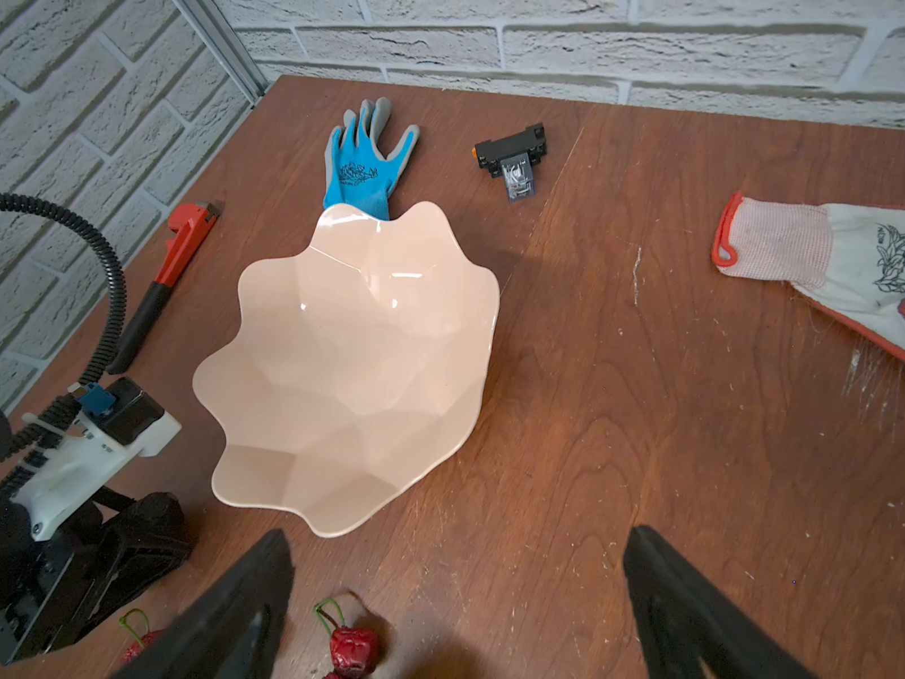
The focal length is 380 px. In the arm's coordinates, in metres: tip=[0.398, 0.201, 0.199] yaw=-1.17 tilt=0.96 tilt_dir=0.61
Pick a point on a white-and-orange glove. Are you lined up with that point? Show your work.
White-and-orange glove: pixel (873, 262)
Spot straight below the gripper: (533, 539)
Gap right in the image ≈ 0.247 m
Gap up in the image ≈ 0.157 m
Image right, in the arm's axes = (cos(yaw), sin(yaw)) = (cos(-1.17), sin(-1.17)) = (0.390, -0.921)
Image up, in the arm's axes = (-sin(yaw), cos(yaw)) = (0.921, 0.390)
Move = gap right · image right + gap up · image up = 0.247 · (0.390, -0.921) + 0.157 · (0.921, 0.390) = (0.241, -0.166) m
New position = tip + move = (0.398, 0.201) + (0.241, -0.166) = (0.639, 0.035) m
Length of the move = √(0.241² + (-0.166)²) = 0.293 m
Lined up (within 0.02 m)? 0.293 ≥ 0.02, so no
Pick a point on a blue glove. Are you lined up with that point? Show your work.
Blue glove: pixel (360, 173)
Spot straight below the gripper: (533, 539)
Gap right in the image ≈ -0.168 m
Gap up in the image ≈ 0.361 m
Image right, in the arm's axes = (cos(yaw), sin(yaw)) = (cos(-1.17), sin(-1.17)) = (0.390, -0.921)
Image up, in the arm's axes = (-sin(yaw), cos(yaw)) = (0.921, 0.390)
Move = gap right · image right + gap up · image up = -0.168 · (0.390, -0.921) + 0.361 · (0.921, 0.390) = (0.267, 0.296) m
New position = tip + move = (0.398, 0.201) + (0.267, 0.296) = (0.665, 0.497) m
Length of the move = √(0.267² + 0.296²) = 0.399 m
Lined up (within 0.02 m)? 0.399 ≥ 0.02, so no
